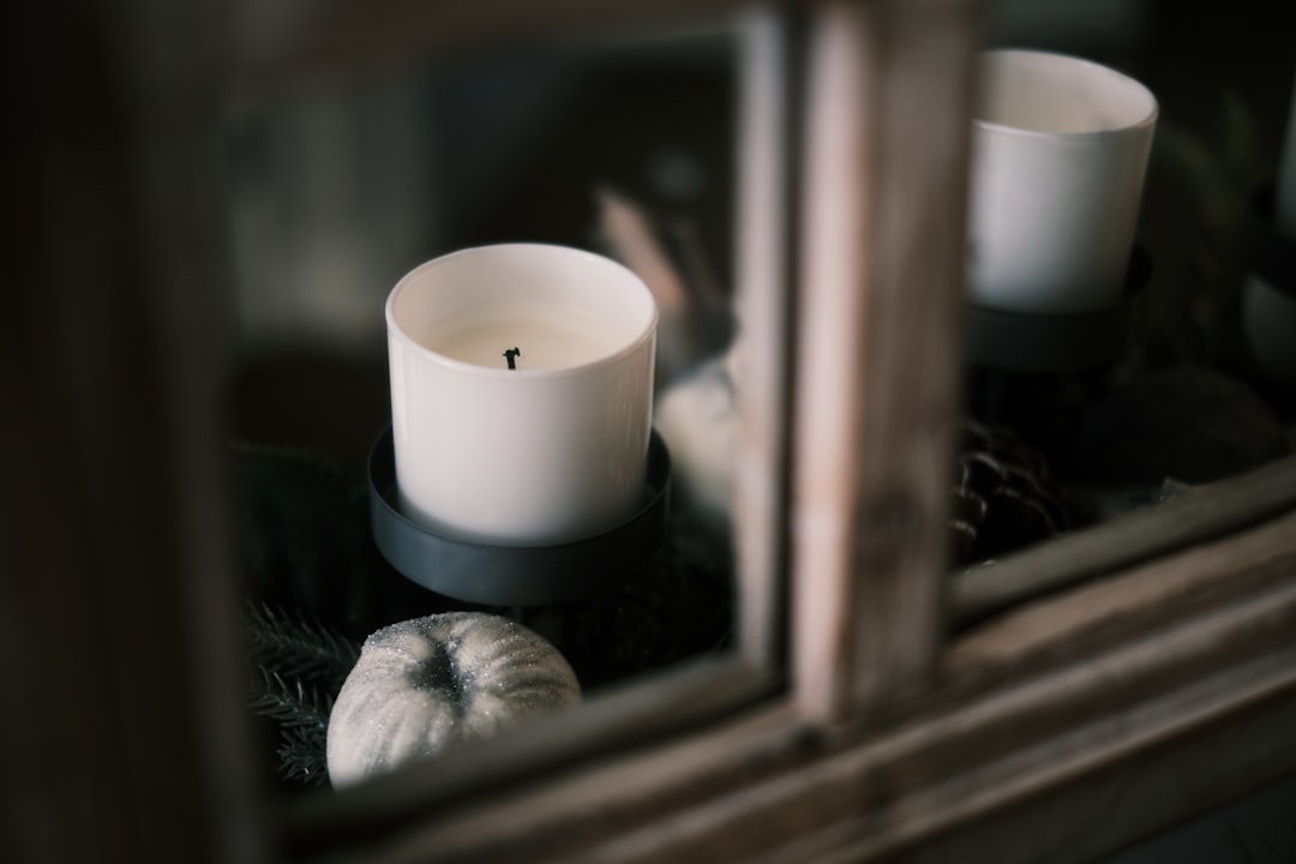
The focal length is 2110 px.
longest extent of the decorative gourd @ x=441, y=689: 0.069 meters.
longest extent of the black candle base @ x=515, y=559: 0.084 meters.
width across the white ceramic candle holder @ x=521, y=394: 0.079 meters.
measured depth of the black candle base @ x=515, y=559: 0.630 meters.
the pine cone @ x=1001, y=496 width estimate: 0.041 meters.
